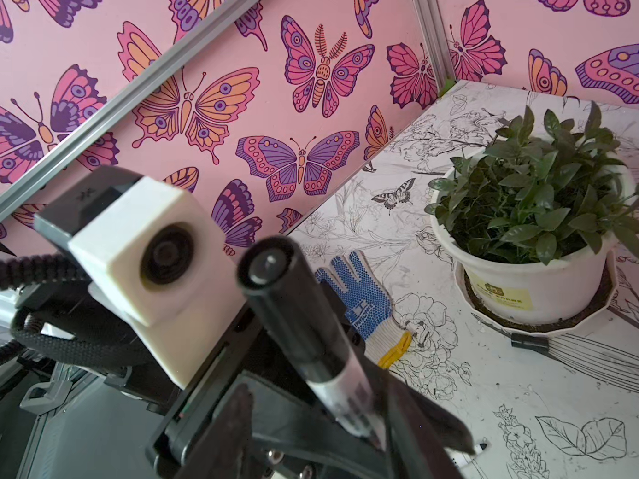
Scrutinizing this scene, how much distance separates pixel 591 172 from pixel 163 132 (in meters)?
0.638

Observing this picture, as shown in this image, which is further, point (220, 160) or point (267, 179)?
point (267, 179)

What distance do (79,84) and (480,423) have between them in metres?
0.739

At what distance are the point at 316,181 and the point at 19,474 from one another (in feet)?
2.978

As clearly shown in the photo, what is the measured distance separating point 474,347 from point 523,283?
122mm

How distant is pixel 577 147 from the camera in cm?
26.5

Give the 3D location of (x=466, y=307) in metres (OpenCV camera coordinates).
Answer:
(0.194, 0.083, 0.418)

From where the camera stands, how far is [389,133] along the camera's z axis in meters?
0.787

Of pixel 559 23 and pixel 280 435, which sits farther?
pixel 559 23

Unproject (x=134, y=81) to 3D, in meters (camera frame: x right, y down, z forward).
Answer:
(-0.315, -0.252, 0.510)

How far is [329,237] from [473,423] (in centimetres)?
37.5

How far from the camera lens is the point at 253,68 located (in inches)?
23.40

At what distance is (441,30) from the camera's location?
0.678 metres

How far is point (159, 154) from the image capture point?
603 mm

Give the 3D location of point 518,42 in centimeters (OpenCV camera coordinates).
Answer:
(36.2, -33.6, 55.4)

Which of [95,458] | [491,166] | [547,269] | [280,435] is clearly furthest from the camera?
[95,458]

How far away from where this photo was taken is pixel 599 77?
482 mm

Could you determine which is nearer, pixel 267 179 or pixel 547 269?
pixel 547 269

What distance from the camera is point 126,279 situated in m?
0.082

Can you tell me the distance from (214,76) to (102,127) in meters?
0.213

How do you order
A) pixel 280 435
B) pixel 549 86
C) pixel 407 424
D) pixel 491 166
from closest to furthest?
pixel 407 424 → pixel 280 435 → pixel 491 166 → pixel 549 86

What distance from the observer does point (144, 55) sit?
52.1 cm

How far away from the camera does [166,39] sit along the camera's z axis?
522 millimetres
